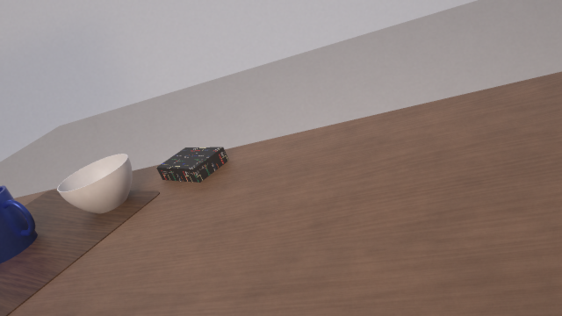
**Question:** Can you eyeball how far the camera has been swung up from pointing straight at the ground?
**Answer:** 68 degrees.

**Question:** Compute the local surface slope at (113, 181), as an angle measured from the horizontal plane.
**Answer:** 78 degrees.

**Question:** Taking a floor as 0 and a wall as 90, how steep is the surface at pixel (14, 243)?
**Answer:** 90 degrees.

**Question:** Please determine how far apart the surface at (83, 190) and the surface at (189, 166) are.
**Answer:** 17.1 centimetres.

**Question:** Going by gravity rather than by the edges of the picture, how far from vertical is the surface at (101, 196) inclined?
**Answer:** 23 degrees.

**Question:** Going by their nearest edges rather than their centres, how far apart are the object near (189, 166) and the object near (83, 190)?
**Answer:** 4.3 centimetres.

